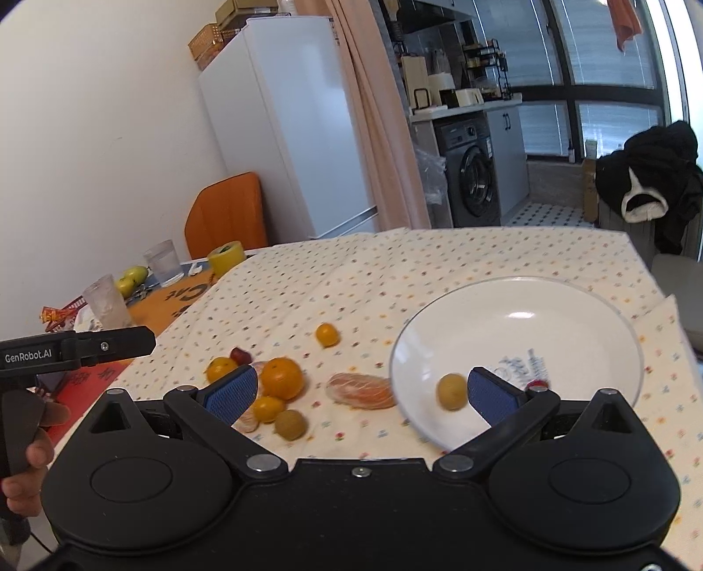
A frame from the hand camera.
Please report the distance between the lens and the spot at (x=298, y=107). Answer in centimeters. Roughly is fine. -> 99 centimeters
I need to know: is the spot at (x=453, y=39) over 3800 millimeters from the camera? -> No
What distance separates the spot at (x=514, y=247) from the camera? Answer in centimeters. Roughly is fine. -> 44 centimeters
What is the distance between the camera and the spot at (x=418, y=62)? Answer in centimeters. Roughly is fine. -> 143 centimeters
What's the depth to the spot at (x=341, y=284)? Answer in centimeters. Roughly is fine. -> 48 centimeters
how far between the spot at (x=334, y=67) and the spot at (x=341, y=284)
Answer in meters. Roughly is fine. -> 1.02 meters
